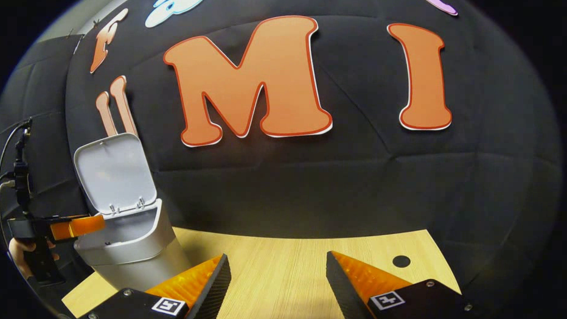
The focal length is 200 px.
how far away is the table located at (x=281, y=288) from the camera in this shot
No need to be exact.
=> roughly 38 cm
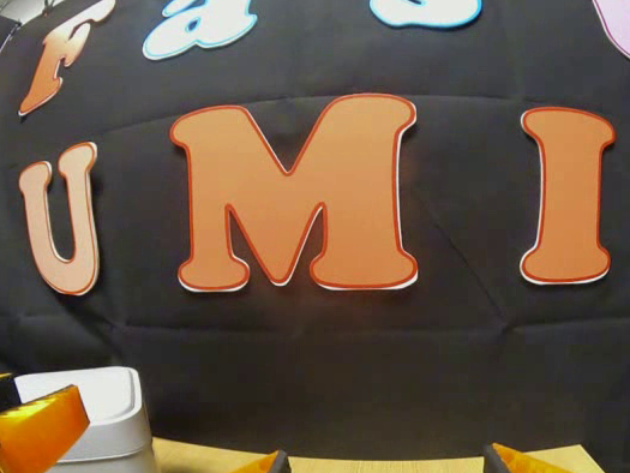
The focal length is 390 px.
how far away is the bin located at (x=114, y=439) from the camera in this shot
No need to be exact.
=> roughly 30 cm
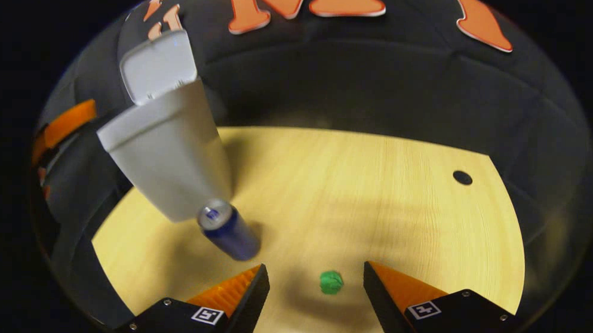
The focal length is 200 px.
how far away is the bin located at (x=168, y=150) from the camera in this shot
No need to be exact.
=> roughly 22 cm
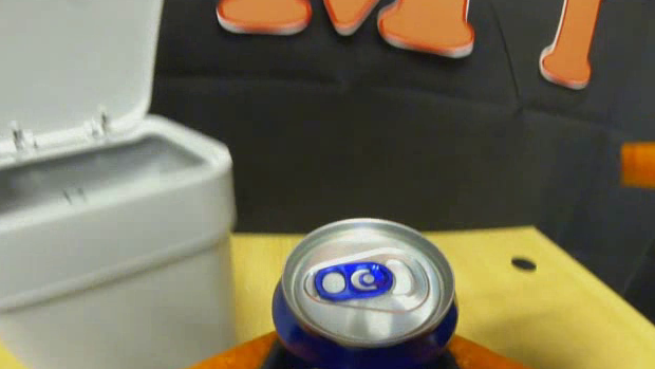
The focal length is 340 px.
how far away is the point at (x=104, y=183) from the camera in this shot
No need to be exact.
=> roughly 32 cm
